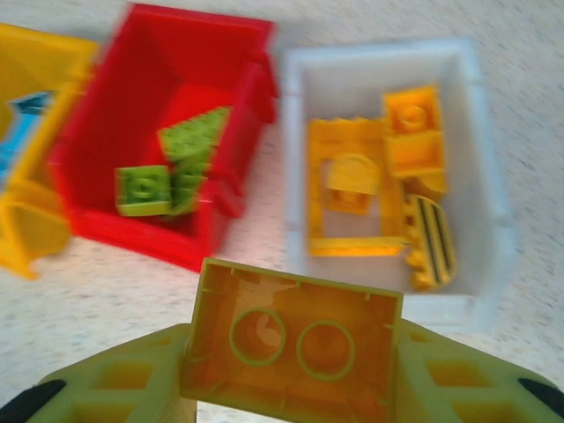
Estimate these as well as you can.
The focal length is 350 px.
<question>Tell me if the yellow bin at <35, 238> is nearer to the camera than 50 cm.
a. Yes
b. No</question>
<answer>a.</answer>
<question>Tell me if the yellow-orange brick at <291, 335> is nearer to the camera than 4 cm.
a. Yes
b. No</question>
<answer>b.</answer>
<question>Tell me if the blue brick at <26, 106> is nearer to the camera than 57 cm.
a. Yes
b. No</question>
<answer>a.</answer>
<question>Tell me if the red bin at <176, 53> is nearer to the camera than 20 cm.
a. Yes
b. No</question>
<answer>b.</answer>
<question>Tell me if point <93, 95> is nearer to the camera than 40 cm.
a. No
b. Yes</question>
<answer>b.</answer>
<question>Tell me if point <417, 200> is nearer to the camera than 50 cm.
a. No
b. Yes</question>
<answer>b.</answer>
